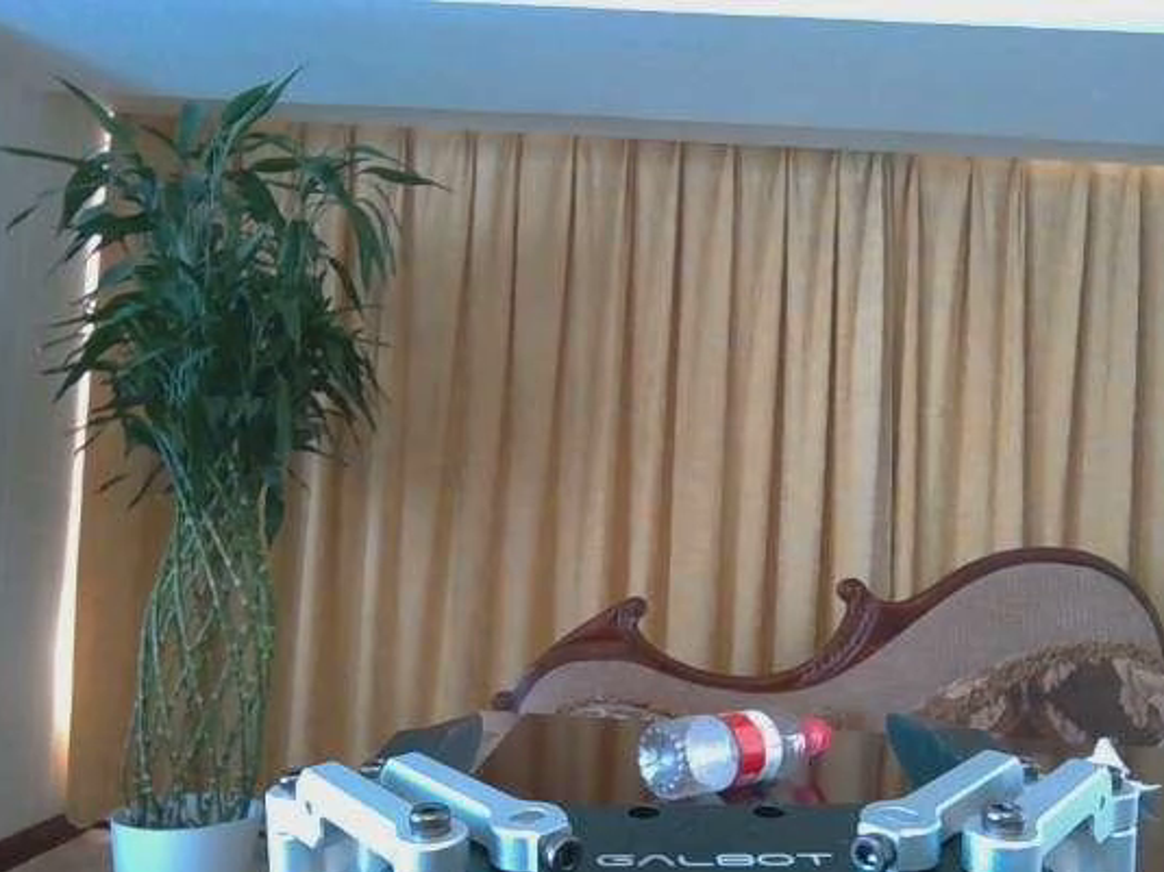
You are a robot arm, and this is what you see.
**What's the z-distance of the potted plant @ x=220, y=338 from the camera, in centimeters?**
189.7

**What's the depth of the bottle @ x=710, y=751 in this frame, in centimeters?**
69.1

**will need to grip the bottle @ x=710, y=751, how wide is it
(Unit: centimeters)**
5.9

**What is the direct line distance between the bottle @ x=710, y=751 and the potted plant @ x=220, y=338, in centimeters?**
168.0

